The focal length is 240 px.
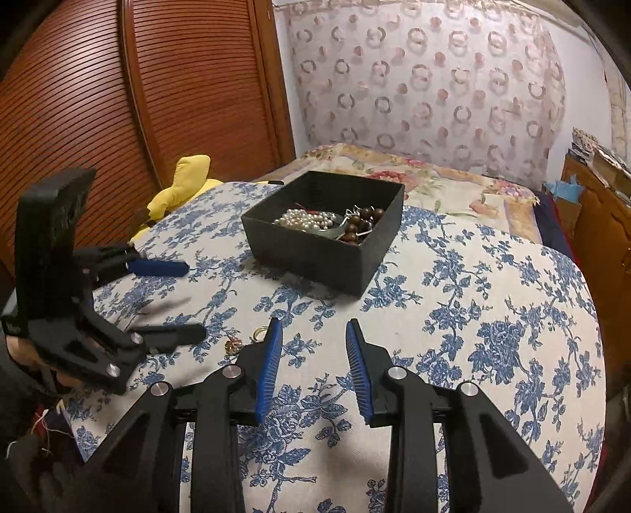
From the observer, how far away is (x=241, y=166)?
3.638 ft

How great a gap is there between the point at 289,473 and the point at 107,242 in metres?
0.93

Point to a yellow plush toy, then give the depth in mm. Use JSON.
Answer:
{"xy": [178, 190], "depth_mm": 583}

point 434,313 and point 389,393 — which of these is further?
point 434,313

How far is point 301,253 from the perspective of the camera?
0.21 metres

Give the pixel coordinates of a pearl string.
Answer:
[306,219]

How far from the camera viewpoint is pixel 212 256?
0.28 m

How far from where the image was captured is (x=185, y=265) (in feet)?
0.68

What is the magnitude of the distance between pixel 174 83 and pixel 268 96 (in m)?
0.58

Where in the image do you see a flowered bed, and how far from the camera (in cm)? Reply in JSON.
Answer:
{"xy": [454, 186], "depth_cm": 96.0}

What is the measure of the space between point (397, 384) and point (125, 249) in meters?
0.24

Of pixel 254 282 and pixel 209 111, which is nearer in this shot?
pixel 254 282

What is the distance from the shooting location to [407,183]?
100.7 cm

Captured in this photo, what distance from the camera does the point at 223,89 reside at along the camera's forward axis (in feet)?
2.73

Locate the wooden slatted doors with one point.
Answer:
(118, 99)

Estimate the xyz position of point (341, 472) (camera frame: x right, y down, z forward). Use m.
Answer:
(0.017, 0.124, 0.107)

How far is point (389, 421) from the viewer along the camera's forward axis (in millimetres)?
65

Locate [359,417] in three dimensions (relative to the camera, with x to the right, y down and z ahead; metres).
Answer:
(0.029, 0.098, 0.134)

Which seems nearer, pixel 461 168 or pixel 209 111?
pixel 209 111

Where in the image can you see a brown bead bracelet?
(361, 225)

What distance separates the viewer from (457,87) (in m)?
1.19

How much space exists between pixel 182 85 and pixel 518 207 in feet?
4.93
